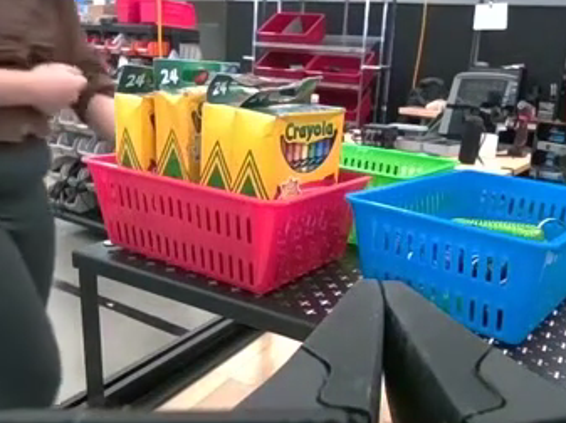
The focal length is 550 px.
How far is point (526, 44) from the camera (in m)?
4.282
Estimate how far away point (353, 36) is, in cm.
492.0
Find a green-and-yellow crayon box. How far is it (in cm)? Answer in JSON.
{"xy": [271, 148], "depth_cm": 28.2}
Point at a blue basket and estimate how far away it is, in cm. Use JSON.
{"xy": [499, 277], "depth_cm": 25.4}
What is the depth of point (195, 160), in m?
0.316
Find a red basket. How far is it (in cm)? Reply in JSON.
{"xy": [252, 242], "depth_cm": 28.3}
